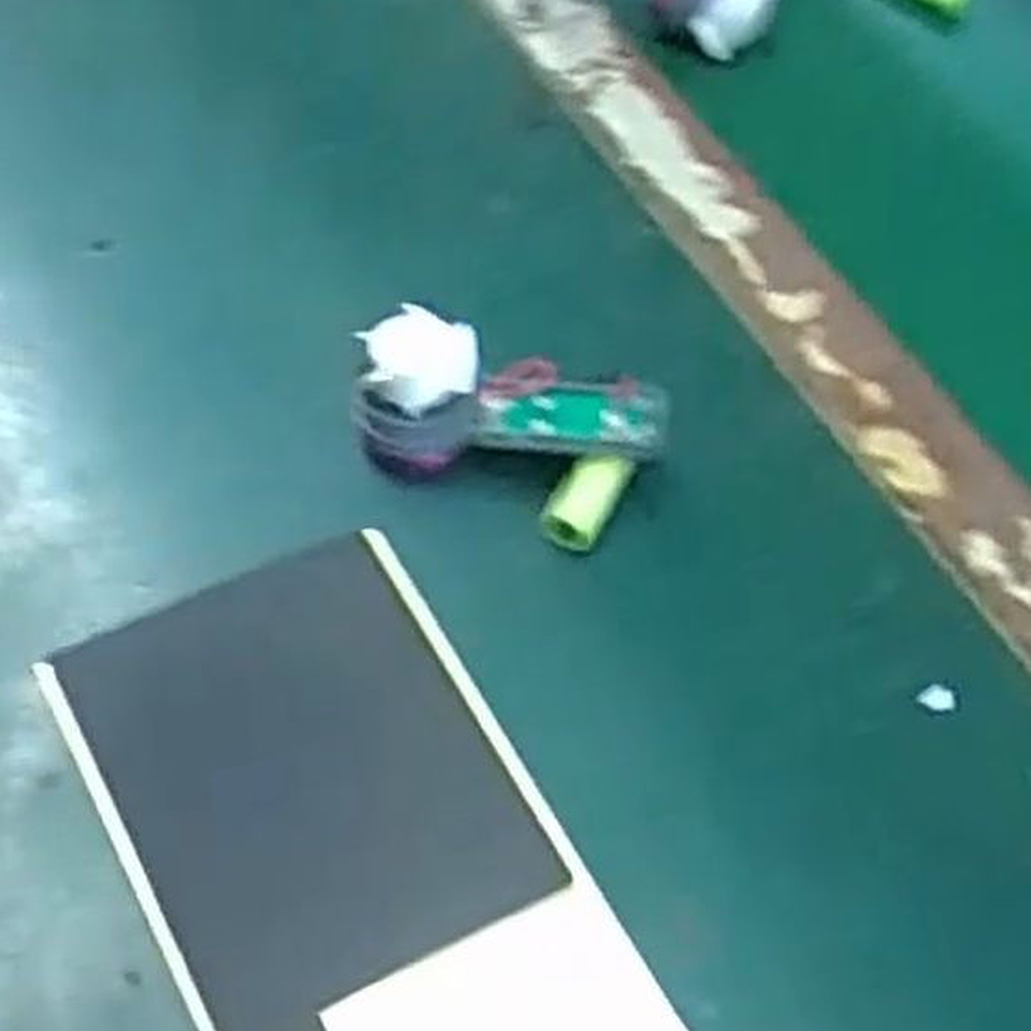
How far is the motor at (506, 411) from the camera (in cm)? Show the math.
Edges: (353, 338), (664, 445)
Physical span ≈ 9.9 cm
Span in the image = √((664 − 353)² + (445 − 338)²) = 329 px
Focal length ≈ 1400 px
Distance from the camera = focal length × physical span / span in the image = 1400 × 9.9 / 329 = 42.1 cm
